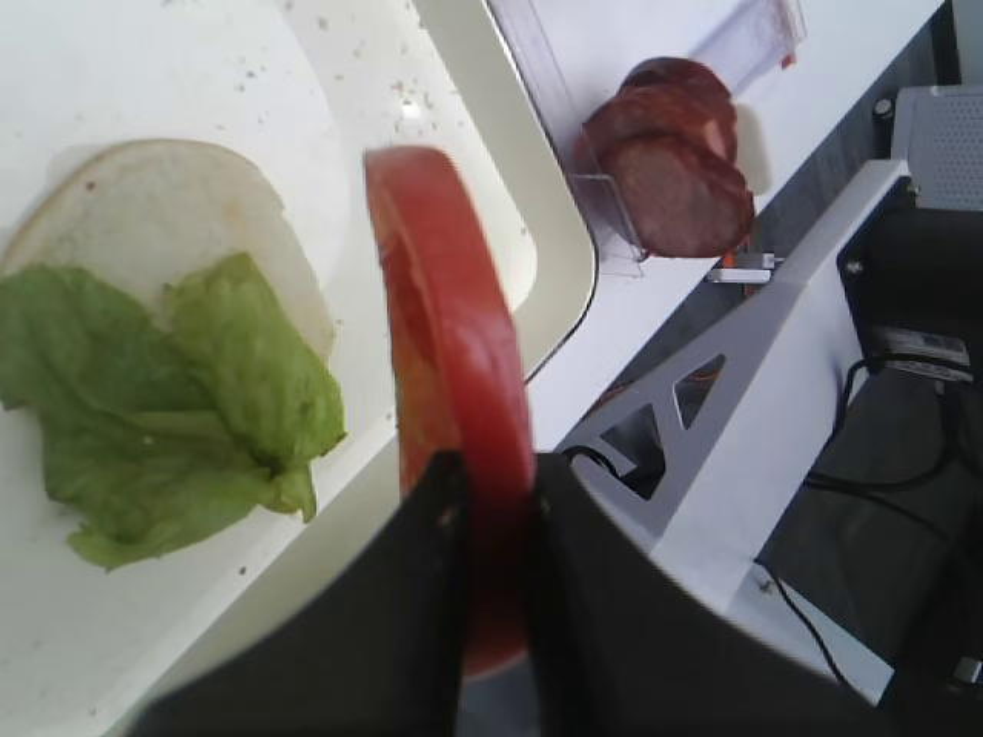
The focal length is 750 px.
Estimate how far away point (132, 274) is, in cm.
19.6
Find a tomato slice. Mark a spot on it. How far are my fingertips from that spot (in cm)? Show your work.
Where the fingertips would meet: at (499, 506), depth ≈ 12.1 cm
Tomato slice: at (455, 352), depth ≈ 10.2 cm
Ahead = object depth - fingertip depth = 10.2 - 12.1 = -1.9 cm
Right of the fingertips ≈ -0.6 cm
Down from the fingertips ≈ -2.5 cm
Straight-line distance = √(ahead² + right² + down²) = √((-1.9)² + (-0.6)² + (-2.5)²) = 3.2 cm
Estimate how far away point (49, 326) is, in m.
0.17
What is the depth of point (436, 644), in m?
0.07
